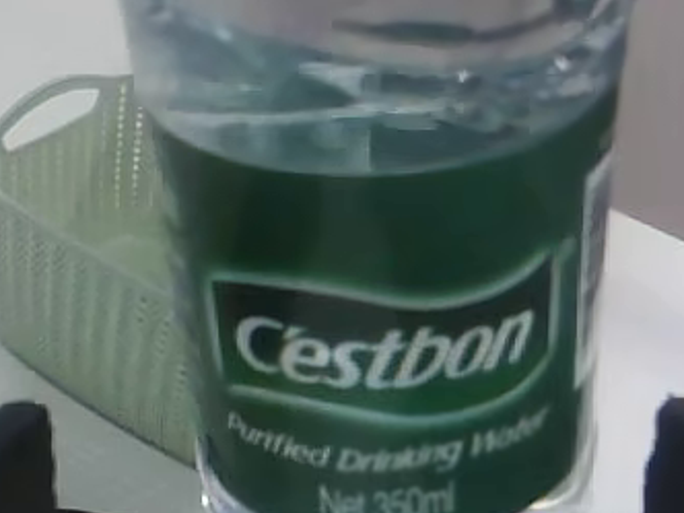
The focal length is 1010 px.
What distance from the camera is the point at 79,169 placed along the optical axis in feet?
1.678

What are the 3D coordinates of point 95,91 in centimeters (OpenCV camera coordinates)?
(-12.4, -8.3, 50.8)

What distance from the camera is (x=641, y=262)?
0.689 m

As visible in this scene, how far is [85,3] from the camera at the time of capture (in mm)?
783

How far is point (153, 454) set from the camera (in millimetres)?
448

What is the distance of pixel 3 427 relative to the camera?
109mm

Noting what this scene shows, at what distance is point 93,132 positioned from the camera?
511 mm

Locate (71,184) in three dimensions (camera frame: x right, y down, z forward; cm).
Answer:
(-13.7, -3.7, 51.0)

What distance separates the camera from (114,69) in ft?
2.338

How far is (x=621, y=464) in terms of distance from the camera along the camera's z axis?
20.57 inches

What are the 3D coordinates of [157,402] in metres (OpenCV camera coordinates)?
(-0.075, 0.060, 0.417)

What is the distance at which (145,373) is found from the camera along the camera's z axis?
1.343 ft
